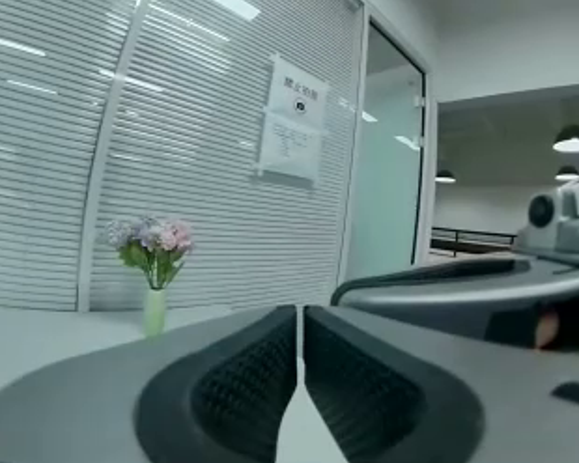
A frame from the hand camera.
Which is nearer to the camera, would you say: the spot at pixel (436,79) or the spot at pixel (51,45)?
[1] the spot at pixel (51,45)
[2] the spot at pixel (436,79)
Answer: 1
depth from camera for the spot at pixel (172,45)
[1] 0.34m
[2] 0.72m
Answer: 2
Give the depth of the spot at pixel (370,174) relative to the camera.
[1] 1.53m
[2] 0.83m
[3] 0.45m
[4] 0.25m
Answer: 1
